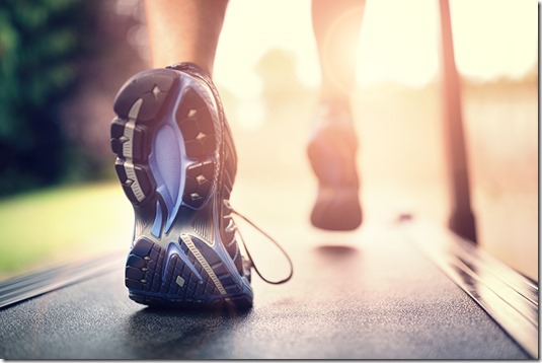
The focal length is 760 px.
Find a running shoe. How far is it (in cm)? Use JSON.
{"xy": [179, 191], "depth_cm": 58.6}
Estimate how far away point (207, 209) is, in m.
0.593
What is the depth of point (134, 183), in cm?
58.9
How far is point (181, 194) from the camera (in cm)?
58.6
